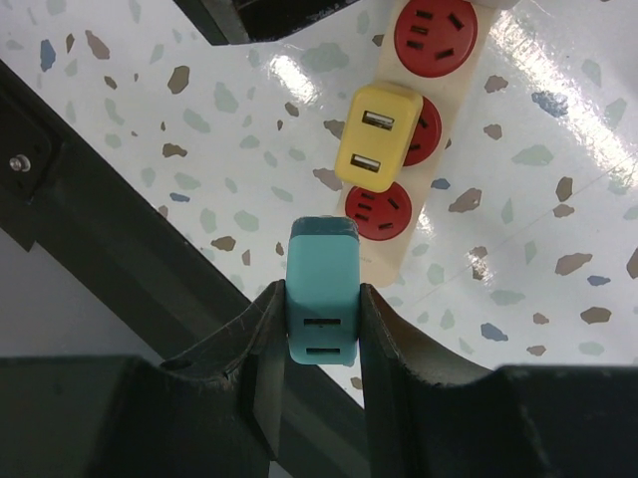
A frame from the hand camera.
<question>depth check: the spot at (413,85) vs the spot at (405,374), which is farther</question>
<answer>My answer is the spot at (413,85).</answer>
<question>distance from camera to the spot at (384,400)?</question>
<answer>I'd estimate 73 mm.</answer>
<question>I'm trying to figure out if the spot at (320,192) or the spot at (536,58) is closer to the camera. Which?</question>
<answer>Looks like the spot at (536,58).</answer>
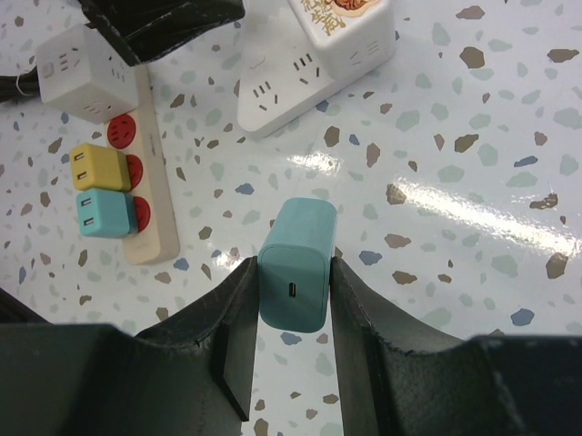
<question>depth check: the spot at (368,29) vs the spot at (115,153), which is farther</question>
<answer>My answer is the spot at (115,153).</answer>
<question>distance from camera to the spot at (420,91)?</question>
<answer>I'd estimate 301 mm.</answer>
